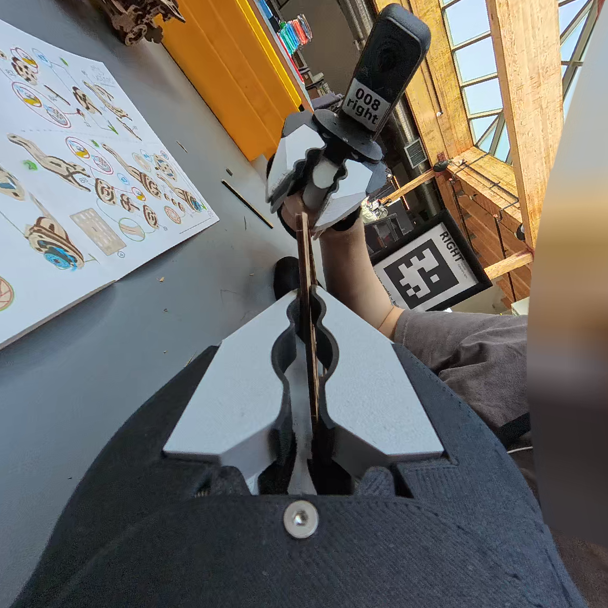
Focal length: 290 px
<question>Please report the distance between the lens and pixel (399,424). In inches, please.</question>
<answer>Approximately 2.7 inches</answer>
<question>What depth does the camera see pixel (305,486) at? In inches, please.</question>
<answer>Approximately 8.2 inches</answer>
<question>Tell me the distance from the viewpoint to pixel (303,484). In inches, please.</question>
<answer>Approximately 8.2 inches</answer>
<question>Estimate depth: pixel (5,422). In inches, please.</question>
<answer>Approximately 3.8 inches</answer>
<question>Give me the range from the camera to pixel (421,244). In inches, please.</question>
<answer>Approximately 31.9 inches</answer>
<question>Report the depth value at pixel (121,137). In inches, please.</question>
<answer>Approximately 8.6 inches</answer>
